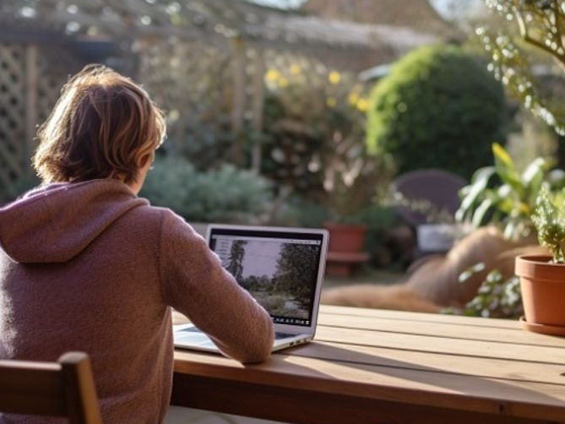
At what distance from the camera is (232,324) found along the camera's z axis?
68.0 inches

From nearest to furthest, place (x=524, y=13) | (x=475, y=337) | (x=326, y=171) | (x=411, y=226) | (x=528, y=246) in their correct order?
(x=475, y=337)
(x=524, y=13)
(x=528, y=246)
(x=411, y=226)
(x=326, y=171)

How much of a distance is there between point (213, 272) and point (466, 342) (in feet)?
2.08

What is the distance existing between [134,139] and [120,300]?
0.30m

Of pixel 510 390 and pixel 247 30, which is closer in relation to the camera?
pixel 510 390

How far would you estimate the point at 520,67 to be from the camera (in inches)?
116

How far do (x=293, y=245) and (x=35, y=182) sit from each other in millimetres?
6423

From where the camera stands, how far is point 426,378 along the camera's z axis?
1.67m

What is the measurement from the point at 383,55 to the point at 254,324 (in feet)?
39.7

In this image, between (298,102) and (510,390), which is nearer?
(510,390)

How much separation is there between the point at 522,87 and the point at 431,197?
511 centimetres

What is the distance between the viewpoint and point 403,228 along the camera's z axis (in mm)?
8570

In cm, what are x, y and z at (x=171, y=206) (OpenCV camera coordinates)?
(-97, -5, 817)

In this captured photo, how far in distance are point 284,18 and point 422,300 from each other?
852 centimetres

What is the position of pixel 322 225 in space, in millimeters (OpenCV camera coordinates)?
(356, 125, 8443)

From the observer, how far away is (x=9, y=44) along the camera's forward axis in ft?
27.5

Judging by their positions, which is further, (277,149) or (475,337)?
(277,149)

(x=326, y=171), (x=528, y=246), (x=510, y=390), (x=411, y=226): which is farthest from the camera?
(x=326, y=171)

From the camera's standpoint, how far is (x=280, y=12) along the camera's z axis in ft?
40.0

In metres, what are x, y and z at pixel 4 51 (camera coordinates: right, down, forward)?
(-2.45, -1.42, 8.31)

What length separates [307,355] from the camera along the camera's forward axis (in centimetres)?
189

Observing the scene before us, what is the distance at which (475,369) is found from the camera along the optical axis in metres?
1.74

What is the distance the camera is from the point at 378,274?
26.0 ft
